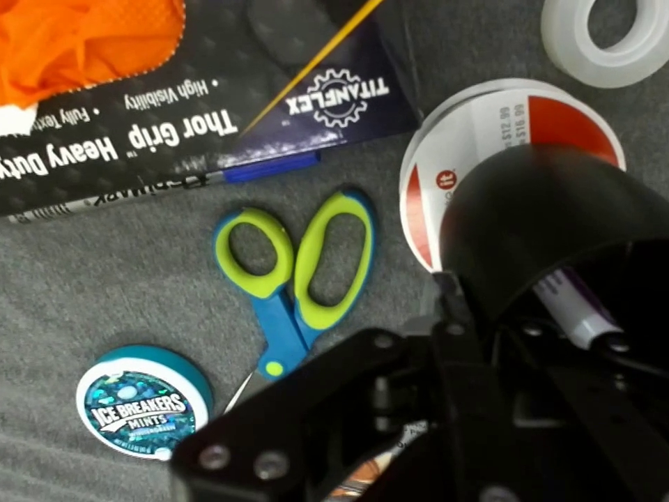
> Need the closer of the mint tin at pixel 143,412 and the red-and-white ribbon spool at pixel 479,132 to the camera.
A: the red-and-white ribbon spool
B: the mint tin
A
> Kindly provide the distance between pixel 508,307 and the mint tin at pixel 143,412.
A: 27 cm
B: 56 cm
A
> Please tell me the depth of the purple-and-white marker at pixel 574,307 as seen from the camera.
A: 14 cm
B: 25 cm
A
> Distance of the tape roll at pixel 566,35 from the lens?
A: 3 cm
B: 11 cm
C: 21 cm
D: 6 cm
C
> Could you estimate how much farther pixel 212,232 is from the camera than pixel 486,265?
A: 9 cm
B: 14 cm
B
